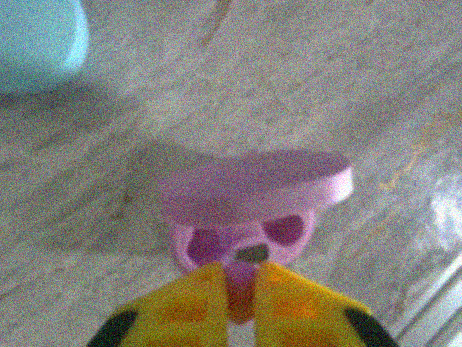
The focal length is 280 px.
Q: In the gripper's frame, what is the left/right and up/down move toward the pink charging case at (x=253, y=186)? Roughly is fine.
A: right by 0 cm, then up by 4 cm
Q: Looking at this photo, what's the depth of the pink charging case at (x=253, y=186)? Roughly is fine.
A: 7 cm
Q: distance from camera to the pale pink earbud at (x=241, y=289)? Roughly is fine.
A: 8 cm
